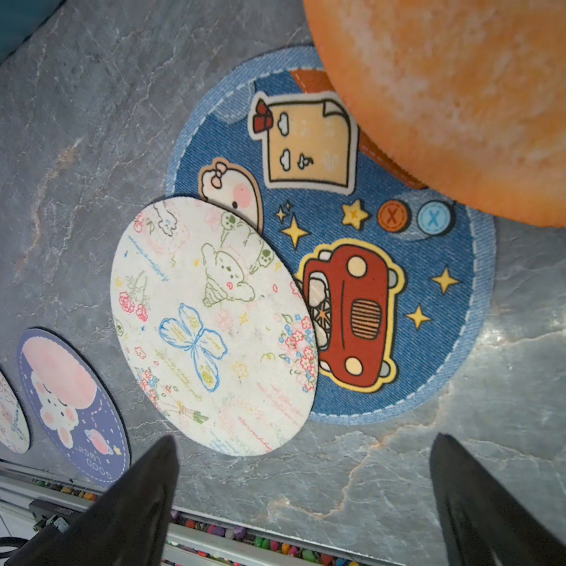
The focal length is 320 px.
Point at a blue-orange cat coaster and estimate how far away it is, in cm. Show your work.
Location: (387, 252)
Edge pixels: (240, 65), (443, 385)
Span in the image = sqrt((443 - 240)**2 + (385 - 65)**2) = 379 px
Physical span ~ 16.9 cm
Distance = focal length * physical span / span in the image = 320 * 16.9 / 379 = 14.3 cm
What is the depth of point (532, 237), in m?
0.121
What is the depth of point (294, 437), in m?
0.202
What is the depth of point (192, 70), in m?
0.159
